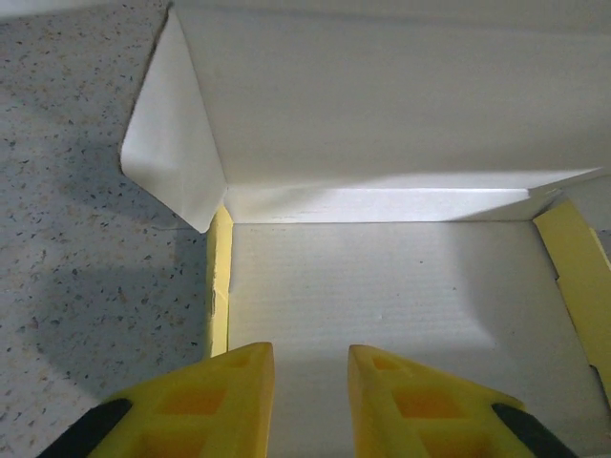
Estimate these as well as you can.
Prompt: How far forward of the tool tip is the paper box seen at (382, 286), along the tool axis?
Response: 4 in.

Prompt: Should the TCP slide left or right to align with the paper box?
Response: Right.

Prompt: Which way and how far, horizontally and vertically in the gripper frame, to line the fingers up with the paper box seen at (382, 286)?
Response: 2 in right, then 2 in down.

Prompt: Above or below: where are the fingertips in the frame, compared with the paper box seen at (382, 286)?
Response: Below.

